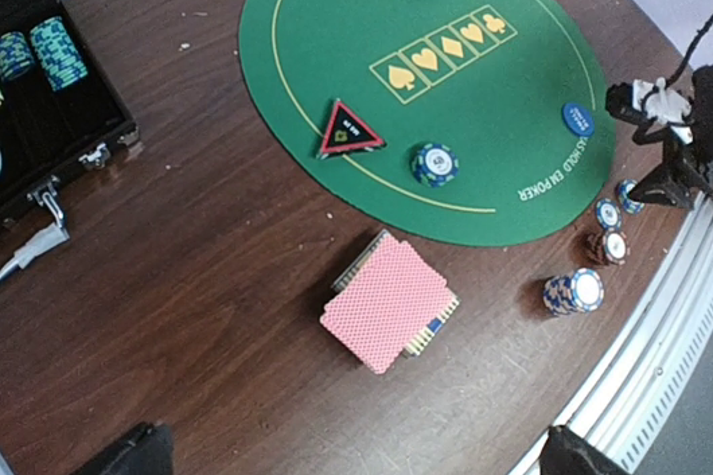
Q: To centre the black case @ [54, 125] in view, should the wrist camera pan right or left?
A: left
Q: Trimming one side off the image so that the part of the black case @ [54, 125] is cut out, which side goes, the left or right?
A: left
